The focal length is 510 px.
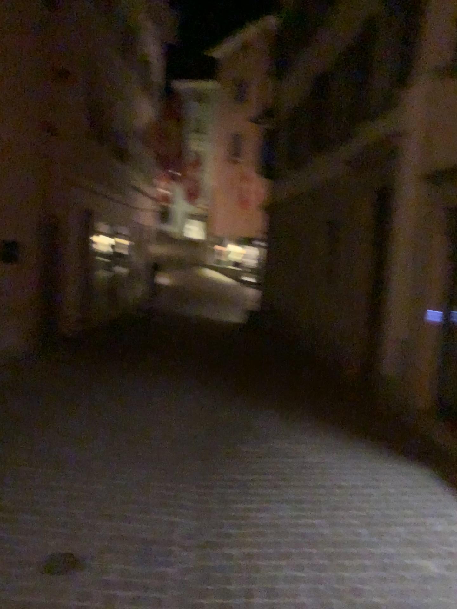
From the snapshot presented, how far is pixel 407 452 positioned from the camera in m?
4.30

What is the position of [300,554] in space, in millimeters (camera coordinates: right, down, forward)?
(396, 1403, 2791)

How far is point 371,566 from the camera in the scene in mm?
2686

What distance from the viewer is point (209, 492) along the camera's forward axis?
351 centimetres

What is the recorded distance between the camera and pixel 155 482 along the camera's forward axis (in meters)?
3.62

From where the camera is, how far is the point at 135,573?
2.57 metres

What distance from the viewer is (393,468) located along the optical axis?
3.94 metres

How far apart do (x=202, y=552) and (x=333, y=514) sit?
35.8 inches

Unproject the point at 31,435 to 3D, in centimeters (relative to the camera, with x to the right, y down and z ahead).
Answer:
(-167, 117, 434)

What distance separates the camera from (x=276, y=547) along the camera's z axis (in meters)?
2.86

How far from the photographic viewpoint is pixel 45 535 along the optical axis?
112 inches

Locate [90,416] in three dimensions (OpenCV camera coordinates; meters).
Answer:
(-1.32, 1.14, 4.90)

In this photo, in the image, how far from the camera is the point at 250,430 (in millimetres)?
4793

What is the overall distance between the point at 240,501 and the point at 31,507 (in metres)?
1.32
